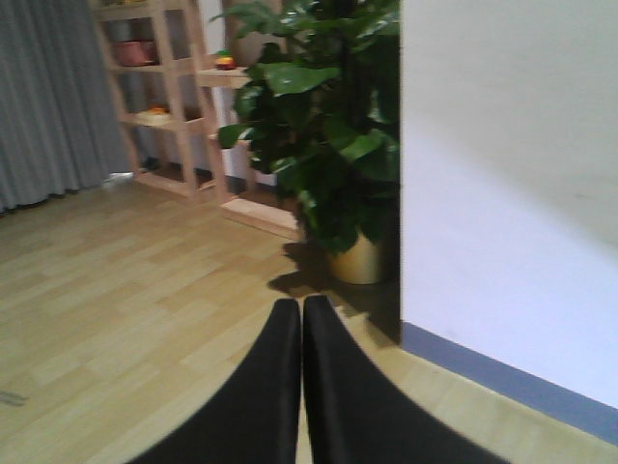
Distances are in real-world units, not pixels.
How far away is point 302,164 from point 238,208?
109.3cm

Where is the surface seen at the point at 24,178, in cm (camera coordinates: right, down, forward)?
(-167.9, -20.2, 295.2)

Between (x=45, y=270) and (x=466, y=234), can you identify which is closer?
(x=466, y=234)

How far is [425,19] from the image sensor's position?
1140 mm

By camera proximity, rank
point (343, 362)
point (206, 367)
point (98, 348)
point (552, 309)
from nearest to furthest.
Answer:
point (343, 362) < point (552, 309) < point (206, 367) < point (98, 348)

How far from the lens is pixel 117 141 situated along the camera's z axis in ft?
11.123

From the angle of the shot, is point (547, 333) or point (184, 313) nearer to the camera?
point (547, 333)

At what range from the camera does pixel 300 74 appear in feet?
4.634

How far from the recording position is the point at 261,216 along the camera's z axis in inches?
97.93

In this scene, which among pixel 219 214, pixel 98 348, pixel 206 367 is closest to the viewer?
pixel 206 367

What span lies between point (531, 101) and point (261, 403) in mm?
1119

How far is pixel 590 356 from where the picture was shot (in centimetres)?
115.1

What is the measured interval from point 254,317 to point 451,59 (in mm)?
1115

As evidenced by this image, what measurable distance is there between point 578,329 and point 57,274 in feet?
6.689

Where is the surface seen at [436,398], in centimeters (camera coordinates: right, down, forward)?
(38.7, 52.8, 136.3)

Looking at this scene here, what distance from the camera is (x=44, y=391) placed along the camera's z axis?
148.4 centimetres

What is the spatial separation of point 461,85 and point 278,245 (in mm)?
1354

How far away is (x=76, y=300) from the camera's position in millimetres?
1964

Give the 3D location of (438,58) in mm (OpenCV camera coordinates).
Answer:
(331, -364, 1148)

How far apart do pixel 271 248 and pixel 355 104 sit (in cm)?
91.9

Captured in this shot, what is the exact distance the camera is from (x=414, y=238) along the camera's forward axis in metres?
1.378

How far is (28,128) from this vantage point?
2934 millimetres

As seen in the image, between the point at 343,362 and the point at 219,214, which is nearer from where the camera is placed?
the point at 343,362
